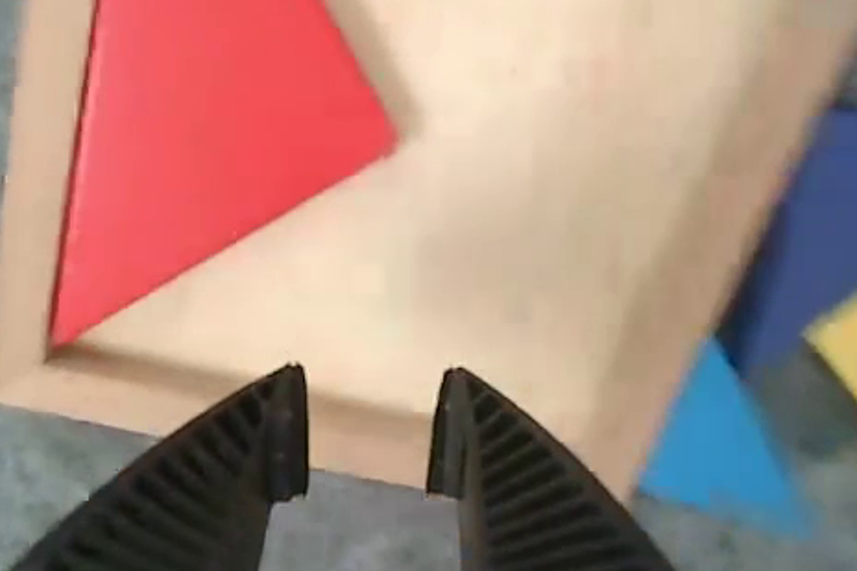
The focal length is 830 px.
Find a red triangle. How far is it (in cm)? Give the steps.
Pixel: (229, 98)
Edge pixels: (87, 75), (384, 116)
Size in the image = √((384 - 87)² + (116 - 75)²) = 300 px
Physical size ≈ 4.7 cm
Depth = focal length · physical size / size in the image = 830 · 4.7 / 300 = 13.0 cm
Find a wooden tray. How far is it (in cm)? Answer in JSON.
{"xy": [603, 19], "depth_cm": 13.0}
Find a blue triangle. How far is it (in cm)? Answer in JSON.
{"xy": [717, 462], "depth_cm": 15.7}
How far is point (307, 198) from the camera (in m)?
0.138
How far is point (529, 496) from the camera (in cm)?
10.0
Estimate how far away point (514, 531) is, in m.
0.095
